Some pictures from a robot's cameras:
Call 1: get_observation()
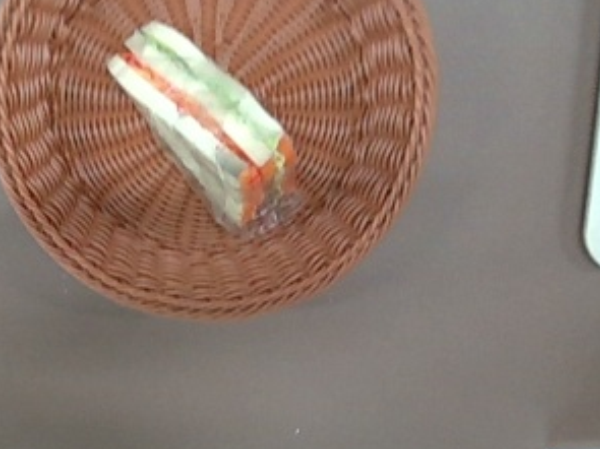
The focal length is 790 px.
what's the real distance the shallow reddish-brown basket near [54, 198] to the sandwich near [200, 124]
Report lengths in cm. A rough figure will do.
13 cm
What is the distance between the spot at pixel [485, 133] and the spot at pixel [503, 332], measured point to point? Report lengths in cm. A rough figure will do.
16 cm
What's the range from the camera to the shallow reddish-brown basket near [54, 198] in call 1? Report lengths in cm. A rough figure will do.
53 cm
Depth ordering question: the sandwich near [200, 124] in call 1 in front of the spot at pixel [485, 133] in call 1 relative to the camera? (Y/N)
Y
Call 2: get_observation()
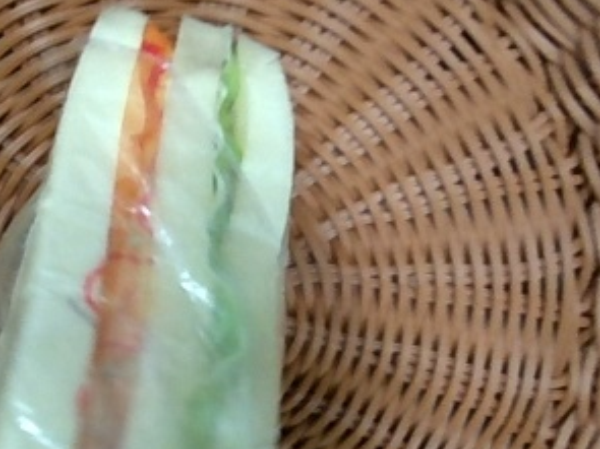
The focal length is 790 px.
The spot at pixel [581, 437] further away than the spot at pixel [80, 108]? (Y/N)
Y
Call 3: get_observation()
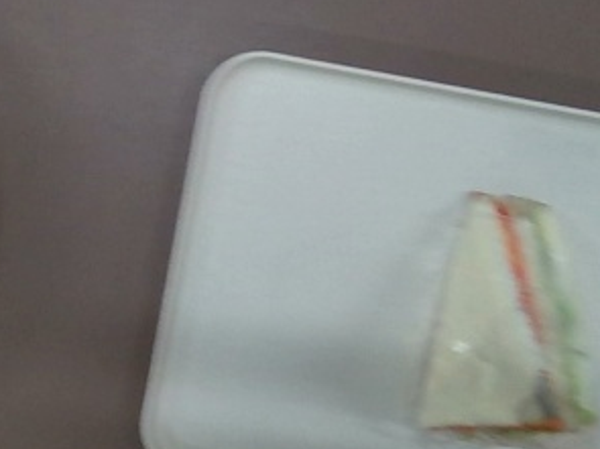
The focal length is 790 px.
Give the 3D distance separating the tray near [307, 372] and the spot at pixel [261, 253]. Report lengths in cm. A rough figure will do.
8 cm
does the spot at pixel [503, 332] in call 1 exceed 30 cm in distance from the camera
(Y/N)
Y
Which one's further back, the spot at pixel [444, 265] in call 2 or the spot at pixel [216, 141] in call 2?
the spot at pixel [444, 265] in call 2
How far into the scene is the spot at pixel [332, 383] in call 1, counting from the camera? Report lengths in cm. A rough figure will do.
63 cm
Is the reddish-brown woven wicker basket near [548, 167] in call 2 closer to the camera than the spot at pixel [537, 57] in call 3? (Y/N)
Y
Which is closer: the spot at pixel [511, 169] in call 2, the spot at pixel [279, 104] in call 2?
the spot at pixel [279, 104] in call 2
